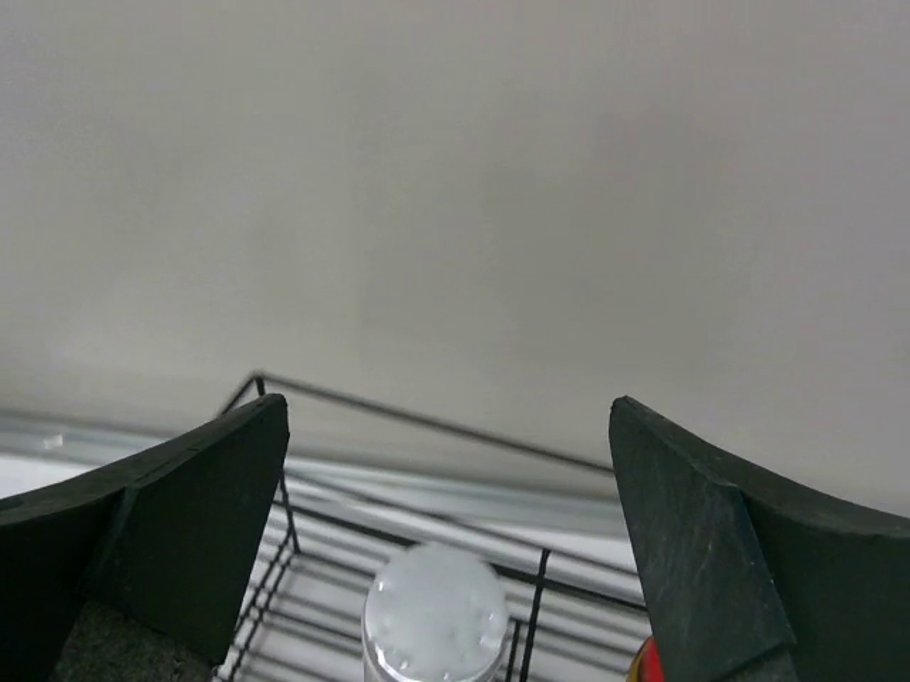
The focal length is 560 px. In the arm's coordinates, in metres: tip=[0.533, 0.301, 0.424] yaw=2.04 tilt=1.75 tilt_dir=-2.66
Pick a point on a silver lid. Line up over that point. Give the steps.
Silver lid: at (434, 610)
Going straight down, the gripper lands at: (435, 598)
Offset right in the image ≈ -0.001 m
Offset up in the image ≈ -0.005 m
Image right, in the arm's axes = (cos(yaw), sin(yaw)) = (cos(2.04), sin(2.04)) = (-0.452, 0.892)
Image up, in the arm's axes = (-sin(yaw), cos(yaw)) = (-0.892, -0.452)
Move = offset right × image right + offset up × image up = -0.001 × (-0.452, 0.892) + (-0.005) × (-0.892, -0.452) = (0.005, 0.001) m
Target = tip + move = (0.533, 0.301) + (0.005, 0.001) = (0.538, 0.302) m
Length of the move = √(0.005² + 0.001²) = 0.005 m
Already lined up (within 0.02 m)? 0.005 < 0.02, so yes
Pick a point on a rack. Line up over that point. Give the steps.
Rack: at (579, 617)
Going straight down, the gripper lands at: (435, 598)
Offset right in the image ≈ 0.129 m
Offset up in the image ≈ 0.125 m (as if seen from straight overhead; perspective puts the point's pixel below the landing spot)
Image right, in the arm's axes = (cos(yaw), sin(yaw)) = (cos(2.04), sin(2.04)) = (-0.452, 0.892)
Image up, in the arm's axes = (-sin(yaw), cos(yaw)) = (-0.892, -0.452)
Move = offset right × image right + offset up × image up = 0.129 × (-0.452, 0.892) + 0.125 × (-0.892, -0.452) = (-0.170, 0.059) m
Target = tip + move = (0.533, 0.301) + (-0.170, 0.059) = (0.363, 0.360) m
Length of the move = √((-0.170)² + 0.059²) = 0.180 m
Already lined up (within 0.02 m)? 0.180 ≥ 0.02, so no
